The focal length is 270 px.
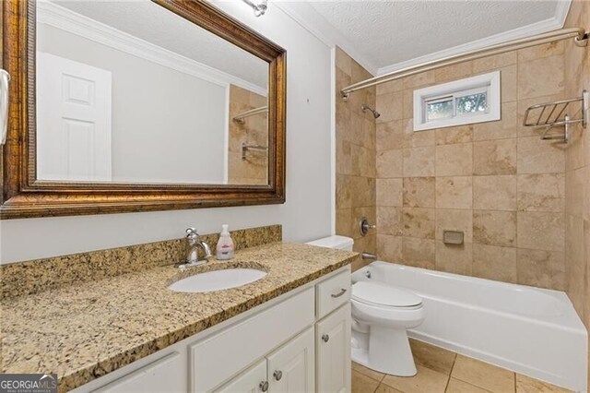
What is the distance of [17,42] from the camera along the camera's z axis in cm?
80

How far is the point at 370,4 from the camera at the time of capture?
6.02 ft

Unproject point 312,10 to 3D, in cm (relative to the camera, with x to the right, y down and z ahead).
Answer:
(12, -128, 189)

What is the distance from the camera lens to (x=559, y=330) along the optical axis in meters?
1.59

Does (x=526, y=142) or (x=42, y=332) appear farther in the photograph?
(x=526, y=142)

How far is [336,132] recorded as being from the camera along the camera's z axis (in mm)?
2215

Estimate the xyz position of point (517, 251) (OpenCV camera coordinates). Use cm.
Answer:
(178, 44, 220)

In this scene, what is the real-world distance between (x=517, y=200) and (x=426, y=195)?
2.24 feet

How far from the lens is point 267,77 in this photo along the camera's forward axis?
1.62m

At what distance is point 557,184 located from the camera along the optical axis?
6.72 ft

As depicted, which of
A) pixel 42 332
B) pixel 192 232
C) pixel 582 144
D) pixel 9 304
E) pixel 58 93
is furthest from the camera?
pixel 582 144

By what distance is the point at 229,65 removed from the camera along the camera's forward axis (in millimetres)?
1428

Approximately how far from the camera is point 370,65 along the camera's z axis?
2.71 m

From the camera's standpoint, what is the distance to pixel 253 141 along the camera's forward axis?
1543mm

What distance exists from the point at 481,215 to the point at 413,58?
5.14 feet

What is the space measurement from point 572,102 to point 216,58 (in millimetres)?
2239

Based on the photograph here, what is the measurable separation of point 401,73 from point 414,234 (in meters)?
1.52

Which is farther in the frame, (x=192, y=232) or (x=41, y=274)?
(x=192, y=232)

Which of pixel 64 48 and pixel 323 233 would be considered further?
pixel 323 233

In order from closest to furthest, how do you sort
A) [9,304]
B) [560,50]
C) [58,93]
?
1. [9,304]
2. [58,93]
3. [560,50]

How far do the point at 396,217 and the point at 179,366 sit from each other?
8.32 feet

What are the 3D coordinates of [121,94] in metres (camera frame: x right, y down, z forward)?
(-0.66, -0.38, 1.04)

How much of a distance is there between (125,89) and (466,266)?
9.07ft
